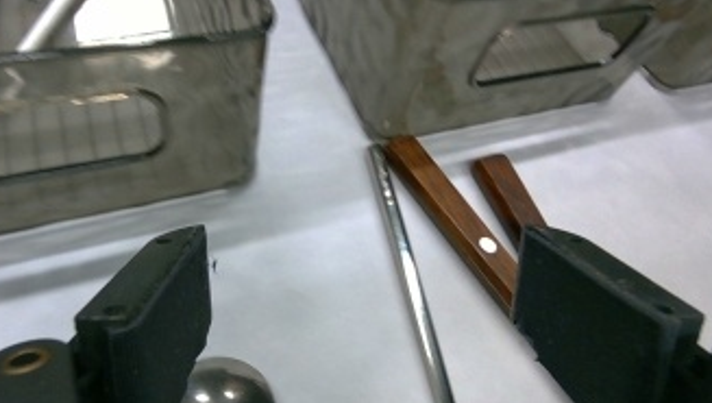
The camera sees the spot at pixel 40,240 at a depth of 15.9 cm.
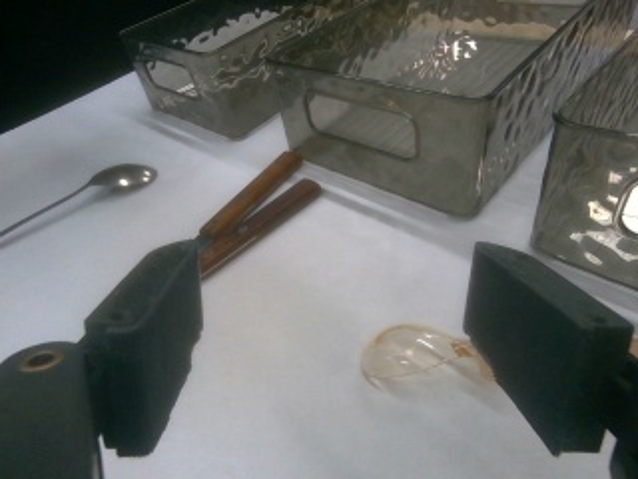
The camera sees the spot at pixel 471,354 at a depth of 19.7 cm.
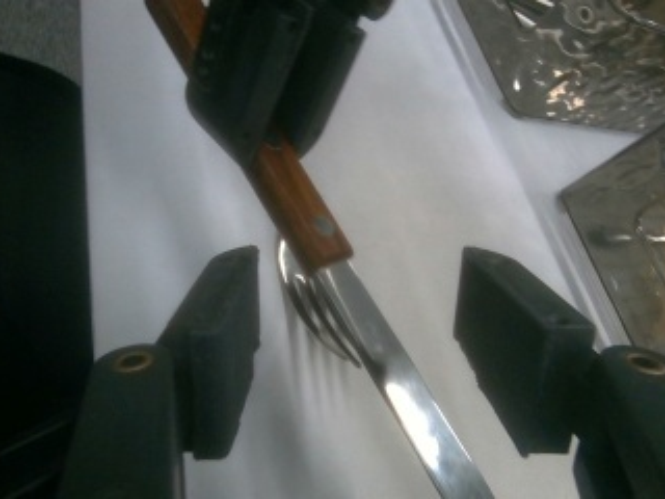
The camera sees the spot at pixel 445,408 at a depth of 17.1 cm.
